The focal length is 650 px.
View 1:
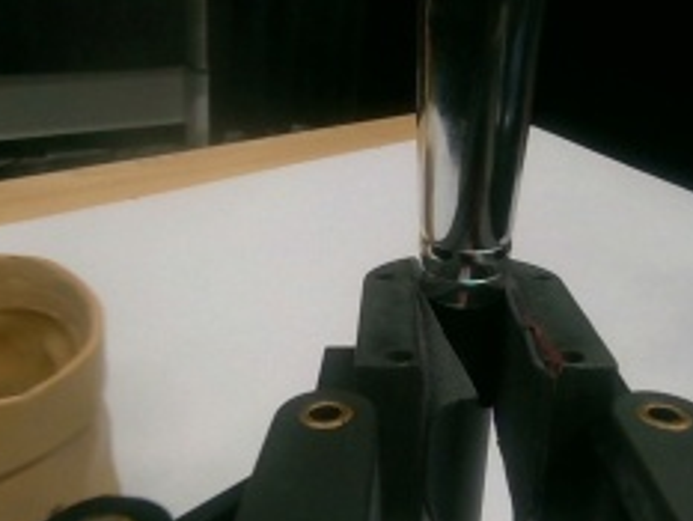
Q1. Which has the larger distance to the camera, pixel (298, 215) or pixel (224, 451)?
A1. Pixel (298, 215).

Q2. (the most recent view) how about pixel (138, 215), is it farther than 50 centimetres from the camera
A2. No.

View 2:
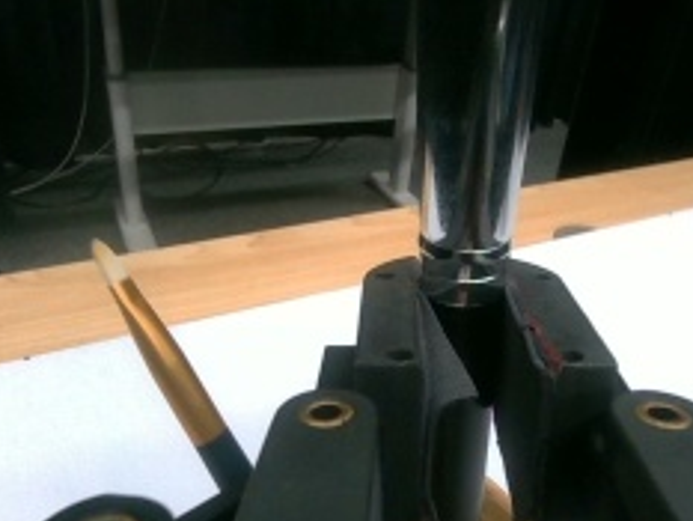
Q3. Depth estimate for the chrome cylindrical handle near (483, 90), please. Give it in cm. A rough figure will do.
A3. 8 centimetres.

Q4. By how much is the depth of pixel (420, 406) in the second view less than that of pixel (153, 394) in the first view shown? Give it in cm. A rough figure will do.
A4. 17 centimetres.

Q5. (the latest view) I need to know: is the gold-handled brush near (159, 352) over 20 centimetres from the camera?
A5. No.

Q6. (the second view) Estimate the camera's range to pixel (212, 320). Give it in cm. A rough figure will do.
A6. 31 centimetres.

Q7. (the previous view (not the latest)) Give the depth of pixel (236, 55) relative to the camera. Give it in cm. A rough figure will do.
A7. 189 centimetres.

